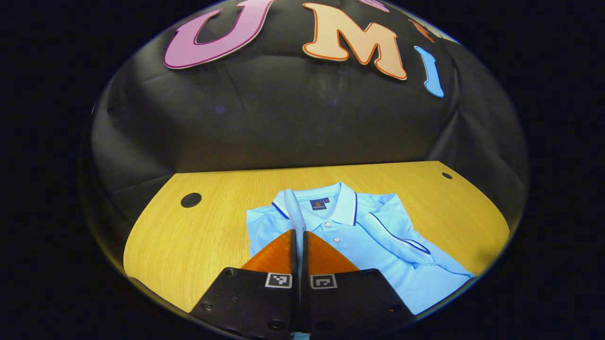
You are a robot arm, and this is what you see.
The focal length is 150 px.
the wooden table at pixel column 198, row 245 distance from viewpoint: 15.8 cm
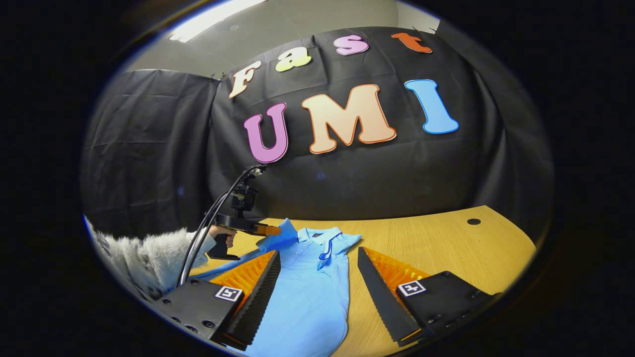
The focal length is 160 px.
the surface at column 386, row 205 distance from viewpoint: 60.6 cm
